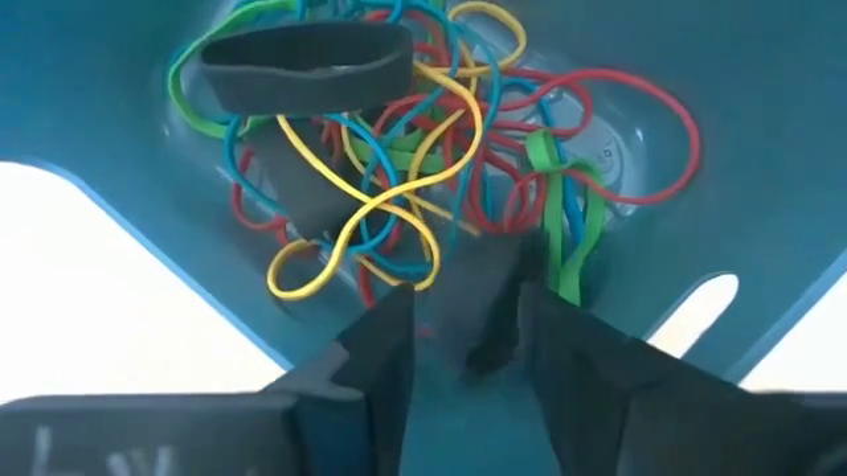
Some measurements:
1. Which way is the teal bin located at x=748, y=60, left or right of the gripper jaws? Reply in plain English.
Looks like right.
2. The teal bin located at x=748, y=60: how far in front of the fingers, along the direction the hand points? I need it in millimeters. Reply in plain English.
11 millimetres along the approach axis.
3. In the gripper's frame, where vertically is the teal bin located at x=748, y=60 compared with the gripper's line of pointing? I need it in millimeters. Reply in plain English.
That's 59 millimetres up, gripper frame.
